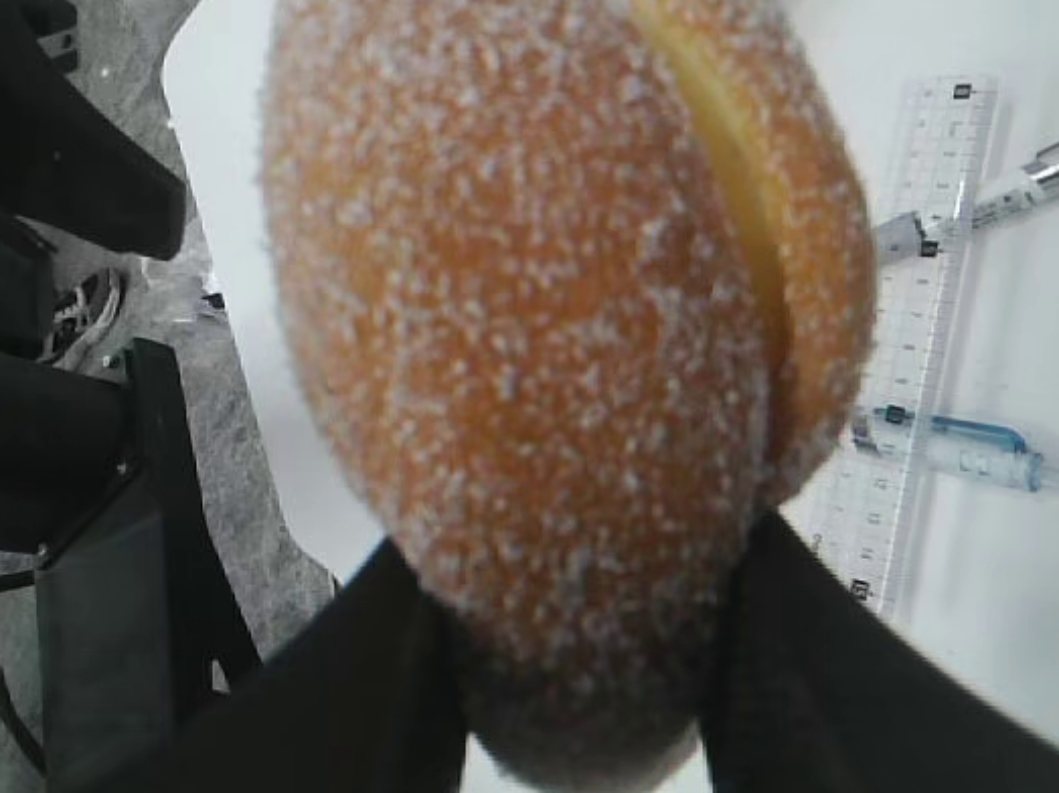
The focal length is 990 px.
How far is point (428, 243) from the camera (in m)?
0.08
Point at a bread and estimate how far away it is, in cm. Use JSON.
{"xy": [567, 213], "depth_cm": 7.5}
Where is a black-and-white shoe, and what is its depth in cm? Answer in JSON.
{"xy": [86, 314], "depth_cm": 208.6}
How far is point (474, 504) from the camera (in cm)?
7.9
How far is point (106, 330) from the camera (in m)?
2.01
